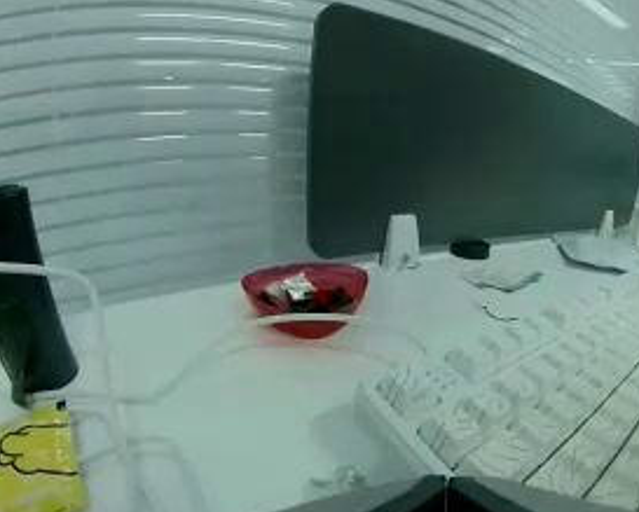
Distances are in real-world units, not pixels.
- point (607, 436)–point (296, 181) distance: 35.8 centimetres
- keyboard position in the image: (574, 396)
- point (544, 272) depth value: 37.7 centimetres
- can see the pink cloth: No
